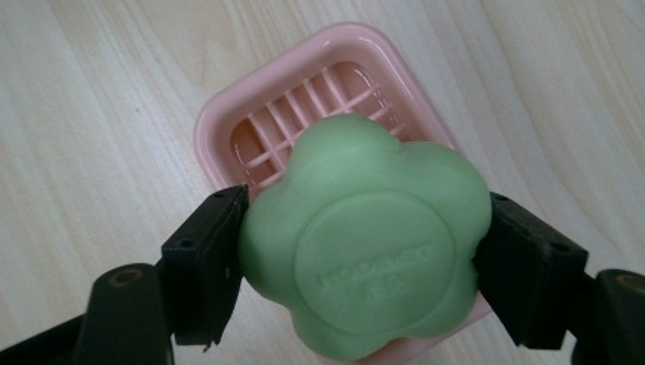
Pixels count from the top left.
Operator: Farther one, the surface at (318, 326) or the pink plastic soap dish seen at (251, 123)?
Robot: The pink plastic soap dish seen at (251, 123).
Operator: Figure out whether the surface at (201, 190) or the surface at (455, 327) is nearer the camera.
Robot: The surface at (455, 327).
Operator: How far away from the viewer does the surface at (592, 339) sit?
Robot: Approximately 6.1 cm.
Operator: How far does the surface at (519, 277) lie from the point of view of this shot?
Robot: Approximately 7.2 cm.
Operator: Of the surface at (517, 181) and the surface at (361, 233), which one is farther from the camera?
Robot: The surface at (517, 181).
